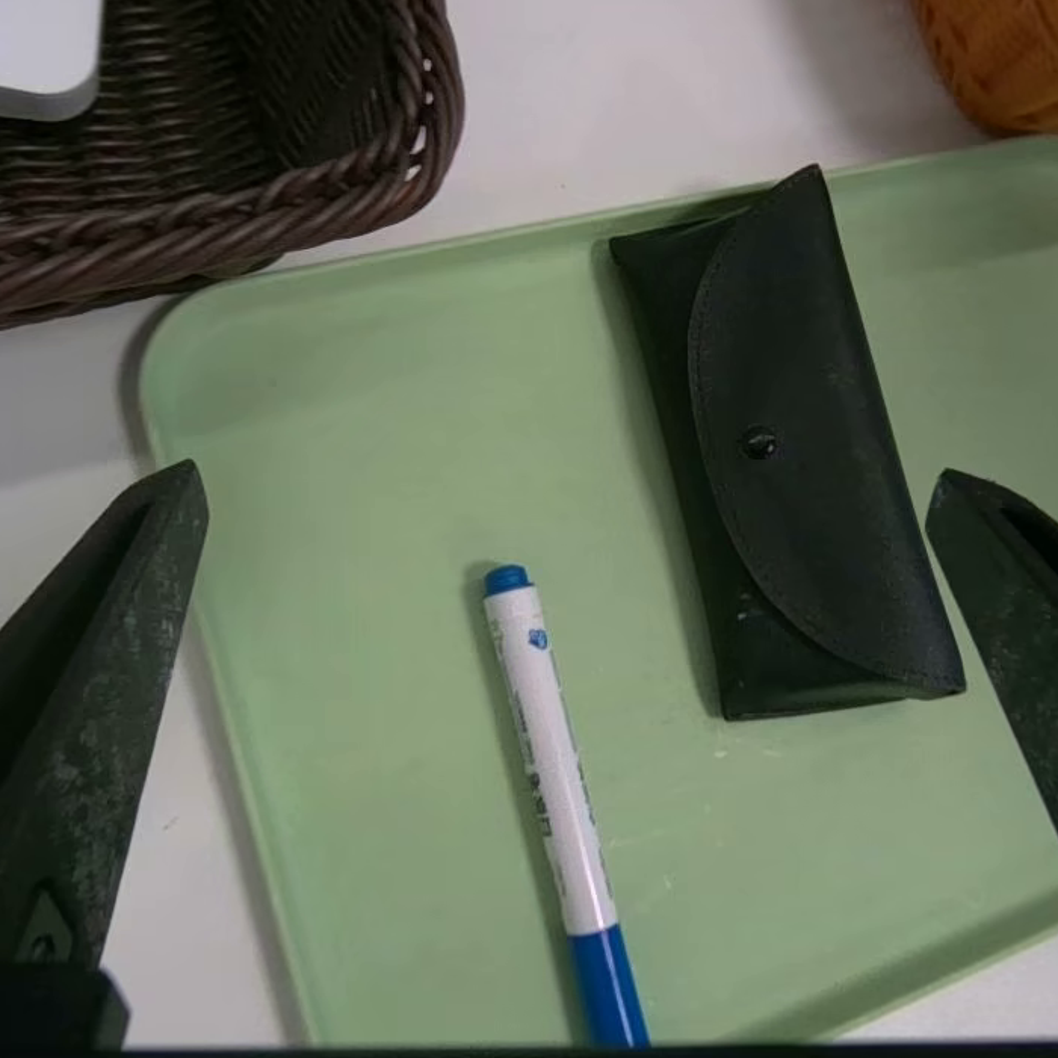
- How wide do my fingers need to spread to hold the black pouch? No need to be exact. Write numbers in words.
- Sixty-seven millimetres.
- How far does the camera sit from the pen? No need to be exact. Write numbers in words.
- Two hundred eighty-seven millimetres.
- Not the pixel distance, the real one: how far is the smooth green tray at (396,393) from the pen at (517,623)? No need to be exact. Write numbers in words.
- Eighty-four millimetres.
